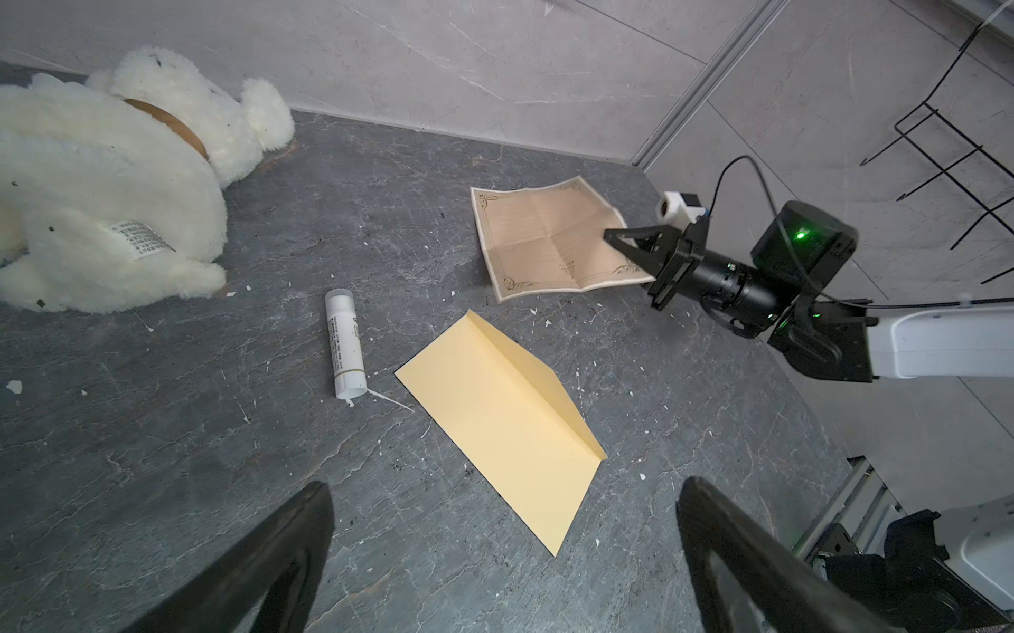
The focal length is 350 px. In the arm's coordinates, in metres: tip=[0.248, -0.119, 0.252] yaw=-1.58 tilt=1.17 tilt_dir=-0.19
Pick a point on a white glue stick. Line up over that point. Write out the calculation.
White glue stick: at (346, 352)
Spot straight below the gripper: (377, 568)
Gap right in the image ≈ -0.061 m
Gap up in the image ≈ 0.145 m
Image right, in the arm's axes = (cos(yaw), sin(yaw)) = (cos(-1.58), sin(-1.58)) = (-0.009, -1.000)
Image up, in the arm's axes = (-sin(yaw), cos(yaw)) = (1.000, -0.009)
Move = gap right × image right + gap up × image up = -0.061 × (-0.009, -1.000) + 0.145 × (1.000, -0.009) = (0.146, 0.060) m
New position = tip + move = (0.248, -0.119) + (0.146, 0.060) = (0.394, -0.059) m
Distance to move = √(0.146² + 0.060²) = 0.158 m
Lined up before moving (within 0.02 m)? 0.158 ≥ 0.02, so no
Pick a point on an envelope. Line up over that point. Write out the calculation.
Envelope: at (494, 396)
Spot straight below the gripper: (377, 568)
Gap right in the image ≈ 0.093 m
Gap up in the image ≈ 0.144 m
Image right, in the arm's axes = (cos(yaw), sin(yaw)) = (cos(-1.58), sin(-1.58)) = (-0.009, -1.000)
Image up, in the arm's axes = (-sin(yaw), cos(yaw)) = (1.000, -0.009)
Move = gap right × image right + gap up × image up = 0.093 × (-0.009, -1.000) + 0.144 × (1.000, -0.009) = (0.143, -0.094) m
New position = tip + move = (0.248, -0.119) + (0.143, -0.094) = (0.391, -0.213) m
Distance to move = √(0.143² + (-0.094)²) = 0.171 m
Lined up before moving (within 0.02 m)? 0.171 ≥ 0.02, so no
